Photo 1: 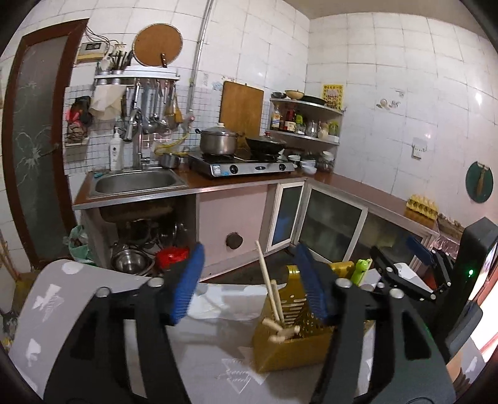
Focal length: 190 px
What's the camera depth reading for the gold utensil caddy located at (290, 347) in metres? 0.165
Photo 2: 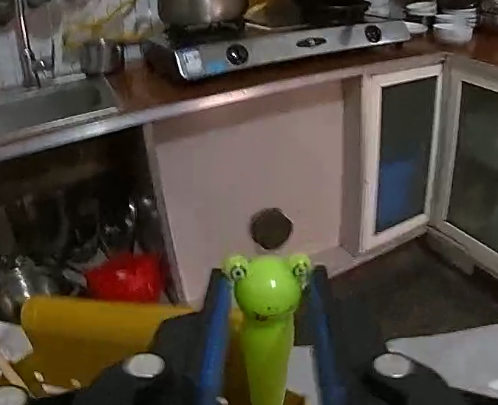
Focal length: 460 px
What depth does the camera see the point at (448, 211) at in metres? 1.472
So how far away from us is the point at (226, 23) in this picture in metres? 1.118
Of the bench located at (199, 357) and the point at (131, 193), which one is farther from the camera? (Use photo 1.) point at (131, 193)
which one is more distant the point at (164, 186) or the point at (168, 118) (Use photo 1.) point at (168, 118)
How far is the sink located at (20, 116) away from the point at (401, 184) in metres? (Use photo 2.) 1.133
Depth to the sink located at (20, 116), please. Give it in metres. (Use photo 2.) 1.001
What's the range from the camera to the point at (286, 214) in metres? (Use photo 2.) 1.305
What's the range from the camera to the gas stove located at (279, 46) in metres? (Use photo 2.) 1.075
